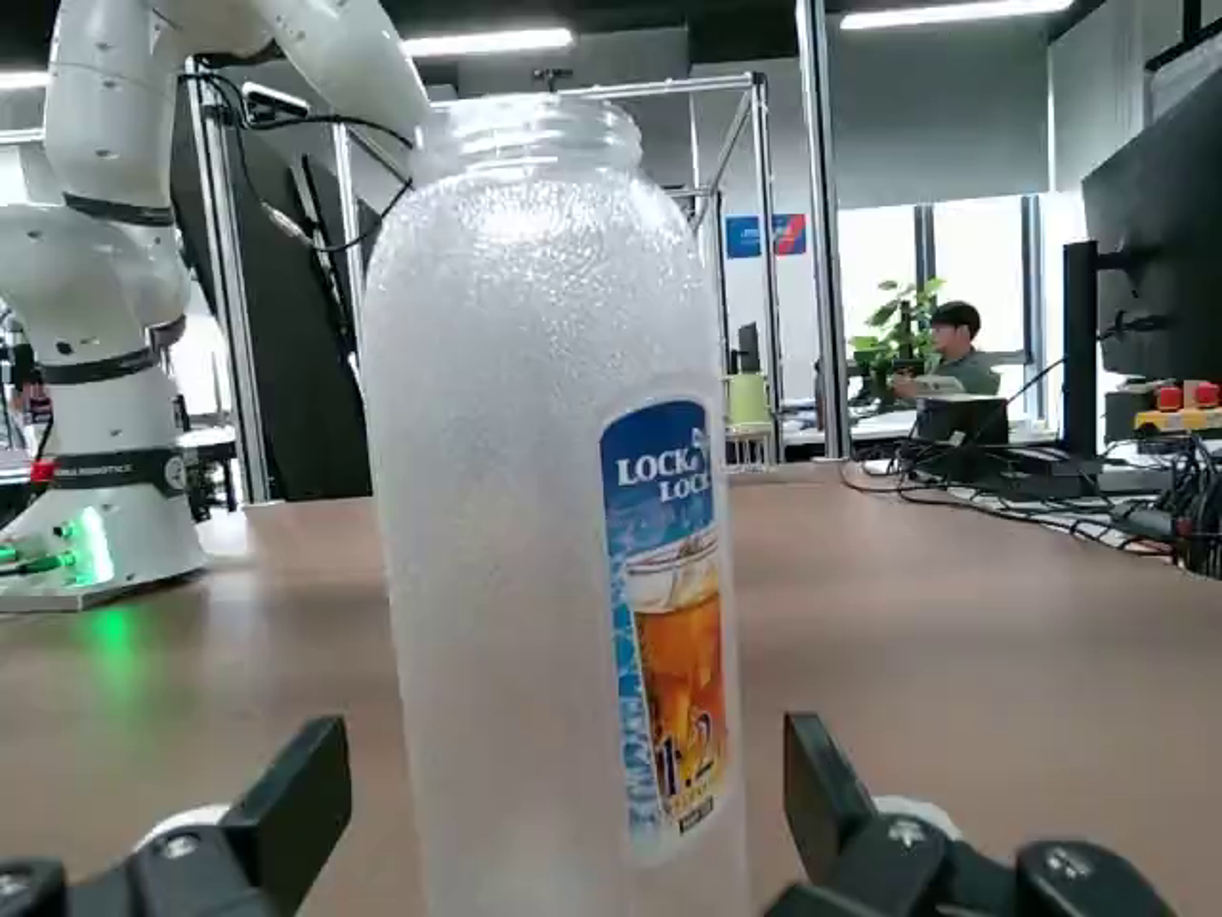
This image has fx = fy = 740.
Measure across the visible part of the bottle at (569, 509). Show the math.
Actual span: about 8.1 cm
Endpoints: (381, 520), (726, 500)
Apparent span = sqrt((726 - 381)^2 + (520 - 500)^2) = 346 px
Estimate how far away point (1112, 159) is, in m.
1.05
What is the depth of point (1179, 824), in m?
0.27
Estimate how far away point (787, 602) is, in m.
0.58
